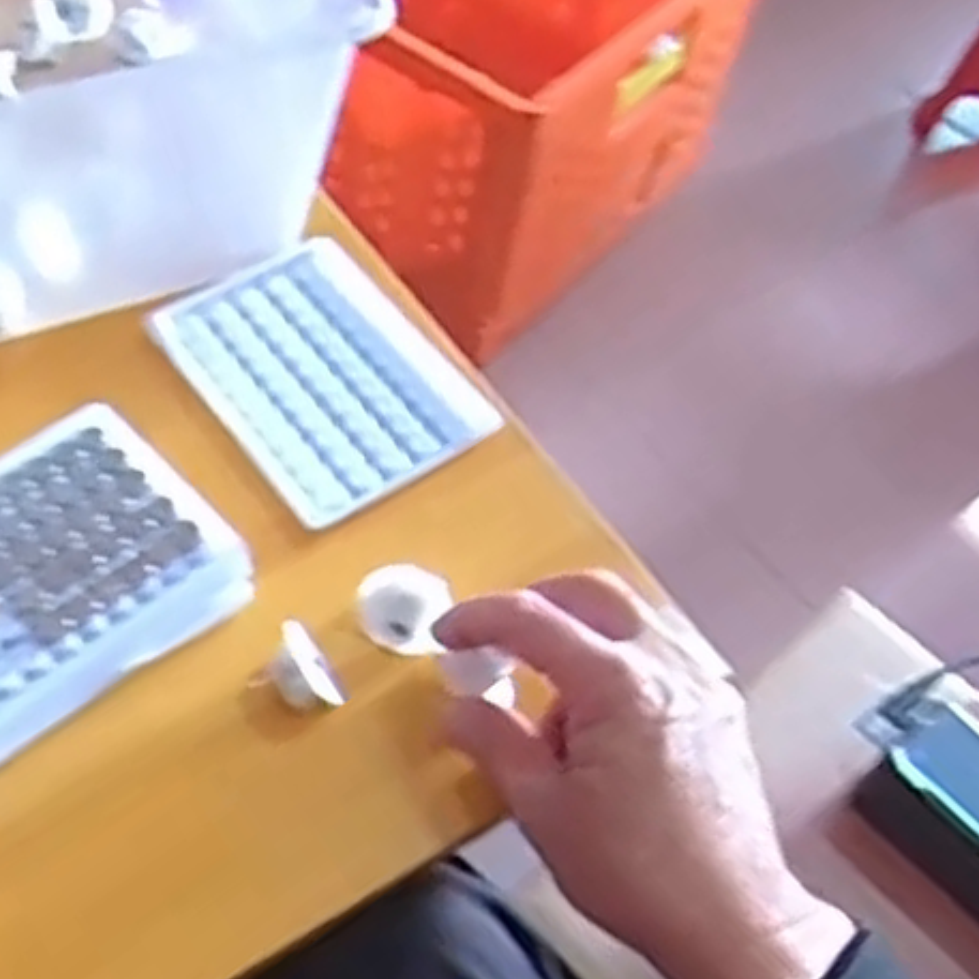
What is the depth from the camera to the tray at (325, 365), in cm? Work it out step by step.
Edge pixels: (241, 270), (411, 482)
Real size across the view ≈ 11.8 cm
Size in the image = √((411 − 241)² + (482 − 270)²) = 272 px
Focal length ≈ 1400 px
Distance = focal length × real size ÷ size in the image = 1400 × 11.8 ÷ 272 = 60.7 cm
